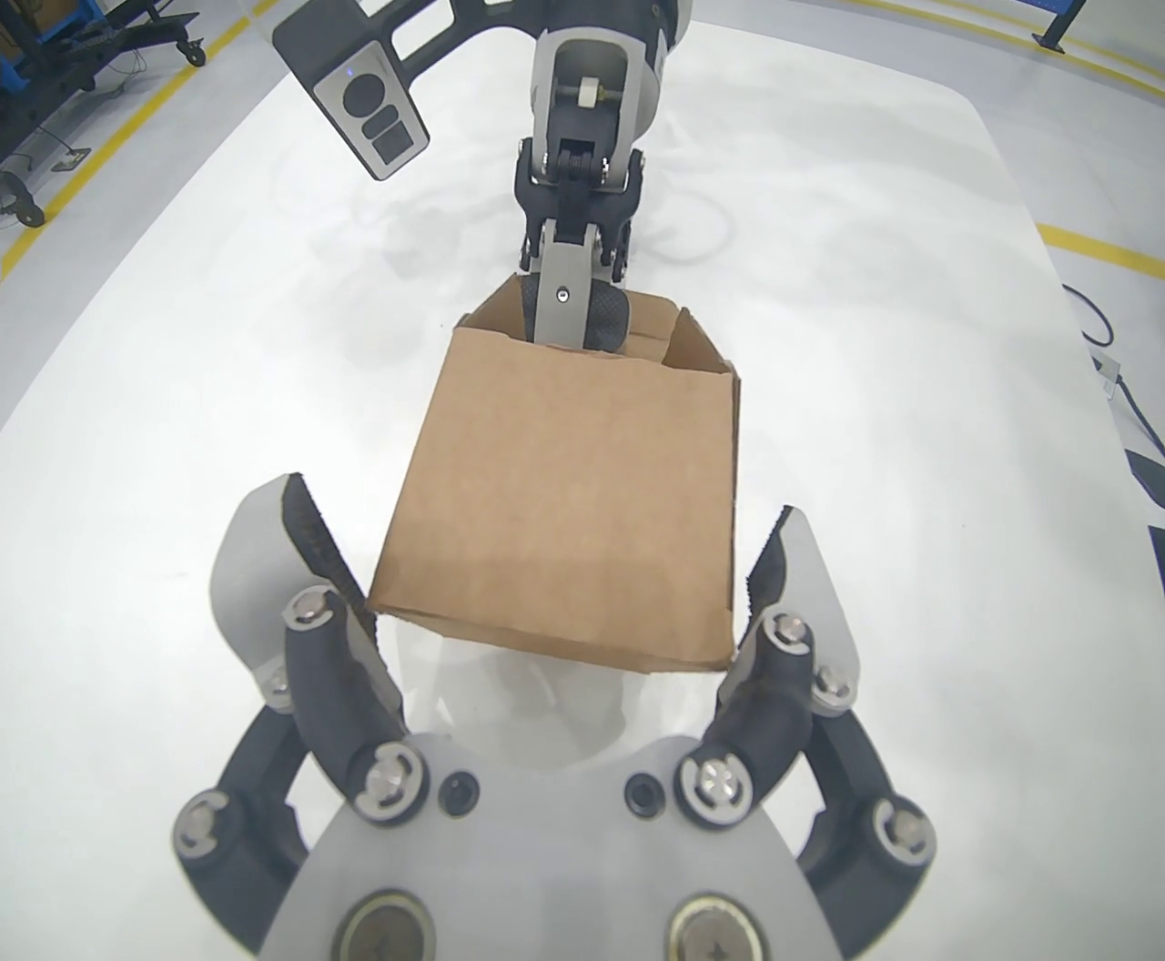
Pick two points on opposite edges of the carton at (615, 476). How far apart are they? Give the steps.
Actual size ≈ 8.5 cm
Opposite edges: (418, 438), (735, 500)
Size in the image = √((735 − 418)² + (500 − 438)²) = 323 px
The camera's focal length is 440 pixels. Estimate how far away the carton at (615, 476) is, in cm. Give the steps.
Distance from the camera = focal length × actual size / size in the image = 440 × 8.5 / 323 = 11.6 cm
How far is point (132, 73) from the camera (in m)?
1.562
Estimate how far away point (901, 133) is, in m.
0.324
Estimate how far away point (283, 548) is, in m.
0.081
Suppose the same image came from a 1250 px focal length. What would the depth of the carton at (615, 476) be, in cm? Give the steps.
Distance from the camera = focal length × actual size / size in the image = 1250 × 8.5 / 323 = 32.9 cm
